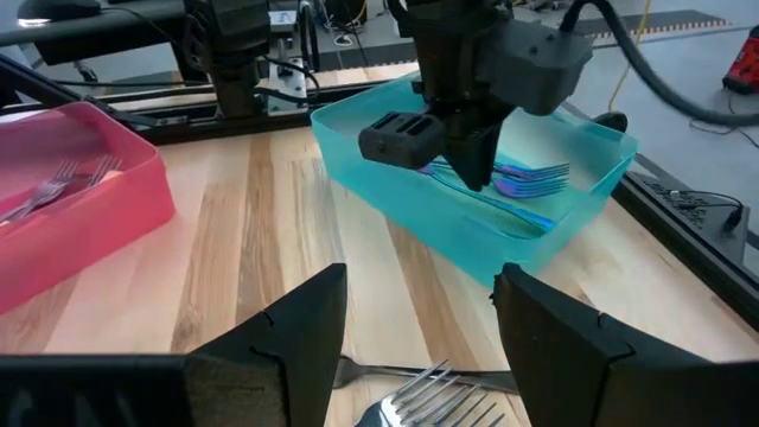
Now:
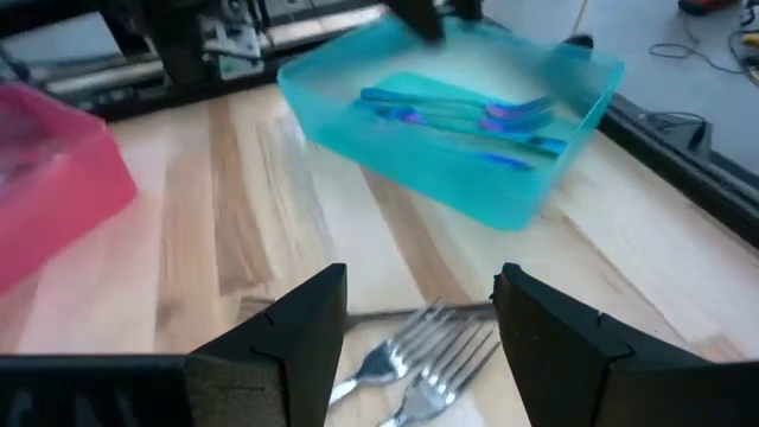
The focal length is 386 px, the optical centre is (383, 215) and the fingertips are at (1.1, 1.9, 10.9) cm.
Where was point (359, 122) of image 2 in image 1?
[386, 175]
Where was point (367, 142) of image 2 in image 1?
[389, 193]
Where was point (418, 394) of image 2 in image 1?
out of view
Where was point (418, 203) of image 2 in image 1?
[435, 262]
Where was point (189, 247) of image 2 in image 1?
[214, 272]
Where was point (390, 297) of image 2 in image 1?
[398, 353]
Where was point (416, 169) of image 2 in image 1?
[432, 224]
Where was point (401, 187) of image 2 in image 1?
[421, 244]
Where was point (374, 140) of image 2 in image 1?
[395, 191]
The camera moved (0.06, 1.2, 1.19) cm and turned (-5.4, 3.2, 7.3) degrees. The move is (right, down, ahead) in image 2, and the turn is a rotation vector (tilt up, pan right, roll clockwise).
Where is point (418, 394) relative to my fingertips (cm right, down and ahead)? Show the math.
Same point in image 1: out of view, so can't triangulate
Estimated depth ≈ 21.7 cm
Right of the camera = (x - centre x) × depth / focal length = (418 - 383) × 21.7 / 386 = 2.0 cm
Down from the camera = (y - centre y) × depth / focal length = (394 - 215) × 21.7 / 386 = 10.1 cm
From the fingertips = (right, down, depth) - fingertips = (2.0, 10.1, 21.7) - (1.1, 1.9, 10.9) = (0.9, 8.2, 10.8) cm
Between the fingers? no
